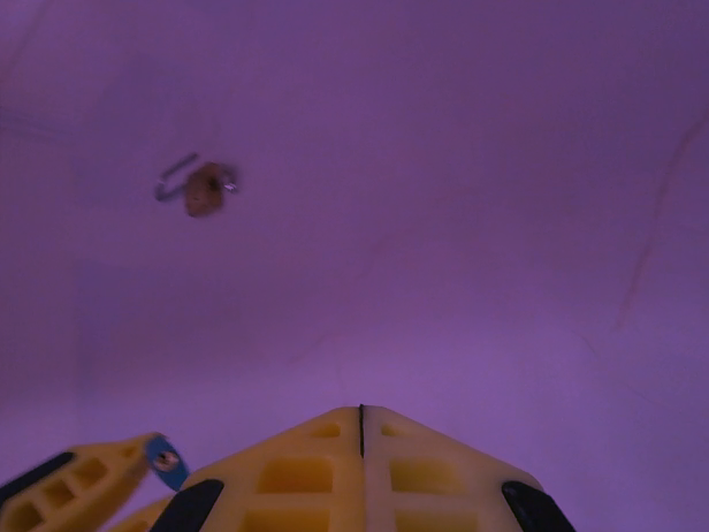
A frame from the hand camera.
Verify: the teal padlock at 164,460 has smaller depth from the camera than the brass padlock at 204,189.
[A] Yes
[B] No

[A]

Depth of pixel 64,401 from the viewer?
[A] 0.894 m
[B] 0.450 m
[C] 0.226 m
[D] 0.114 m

[B]

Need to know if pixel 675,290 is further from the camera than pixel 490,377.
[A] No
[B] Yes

[A]

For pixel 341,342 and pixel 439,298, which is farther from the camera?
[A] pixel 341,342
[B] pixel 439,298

[A]

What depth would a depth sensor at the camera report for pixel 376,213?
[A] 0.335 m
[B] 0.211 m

[B]

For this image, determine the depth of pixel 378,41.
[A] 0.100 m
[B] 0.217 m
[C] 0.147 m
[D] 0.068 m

[B]

